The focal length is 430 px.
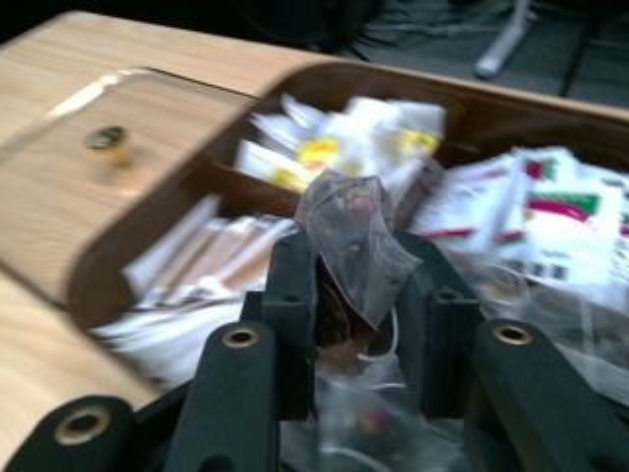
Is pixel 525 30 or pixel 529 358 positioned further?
pixel 525 30

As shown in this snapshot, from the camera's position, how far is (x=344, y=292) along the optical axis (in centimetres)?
9.1

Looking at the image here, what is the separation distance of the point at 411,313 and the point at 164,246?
0.186 metres

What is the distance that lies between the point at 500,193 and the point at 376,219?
6.56 inches

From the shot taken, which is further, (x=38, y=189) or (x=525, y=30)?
(x=525, y=30)

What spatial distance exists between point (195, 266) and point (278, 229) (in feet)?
0.168

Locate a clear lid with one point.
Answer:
(46, 177)

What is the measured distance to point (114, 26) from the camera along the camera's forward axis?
0.570m

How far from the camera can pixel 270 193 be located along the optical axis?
10.17 inches

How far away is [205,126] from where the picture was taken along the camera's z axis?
0.392m

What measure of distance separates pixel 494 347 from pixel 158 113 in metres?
0.419

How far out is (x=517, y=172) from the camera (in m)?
0.246

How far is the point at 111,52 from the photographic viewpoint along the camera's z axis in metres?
0.521

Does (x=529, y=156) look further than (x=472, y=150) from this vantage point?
No

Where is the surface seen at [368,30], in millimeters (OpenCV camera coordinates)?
(234, -887, 1838)

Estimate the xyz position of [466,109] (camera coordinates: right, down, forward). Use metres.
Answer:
(0.103, -0.086, 0.289)

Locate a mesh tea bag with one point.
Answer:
(350,236)

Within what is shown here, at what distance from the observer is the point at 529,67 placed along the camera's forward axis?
4.949 feet

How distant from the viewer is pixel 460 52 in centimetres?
165.3
